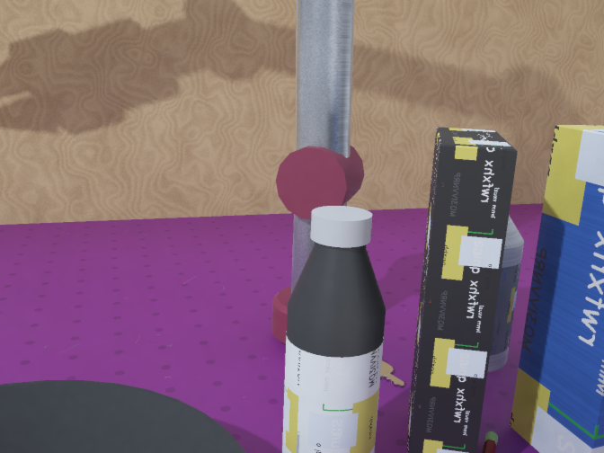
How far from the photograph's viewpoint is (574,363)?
0.342 metres

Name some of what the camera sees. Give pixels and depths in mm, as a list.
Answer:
- box (459, 288): 304 mm
- bottle (334, 340): 287 mm

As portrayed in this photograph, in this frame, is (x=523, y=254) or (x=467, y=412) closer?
(x=467, y=412)

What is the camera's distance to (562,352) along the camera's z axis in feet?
1.153

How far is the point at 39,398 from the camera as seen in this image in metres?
0.354

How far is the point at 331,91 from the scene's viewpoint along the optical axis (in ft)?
1.484

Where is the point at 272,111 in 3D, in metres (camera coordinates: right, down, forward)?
(-0.042, -0.168, 0.880)

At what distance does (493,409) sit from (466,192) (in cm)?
20.5

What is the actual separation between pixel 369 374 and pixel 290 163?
8.26 inches

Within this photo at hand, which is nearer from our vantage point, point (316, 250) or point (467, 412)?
point (316, 250)

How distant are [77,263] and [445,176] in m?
0.509

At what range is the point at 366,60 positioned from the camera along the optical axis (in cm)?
90.0

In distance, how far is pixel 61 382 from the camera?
0.358 m

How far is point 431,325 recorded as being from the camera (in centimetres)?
31.2

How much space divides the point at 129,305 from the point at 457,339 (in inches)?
14.24

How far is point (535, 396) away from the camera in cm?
37.6

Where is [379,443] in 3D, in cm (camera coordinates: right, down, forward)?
(5.0, 13.9, 38.2)
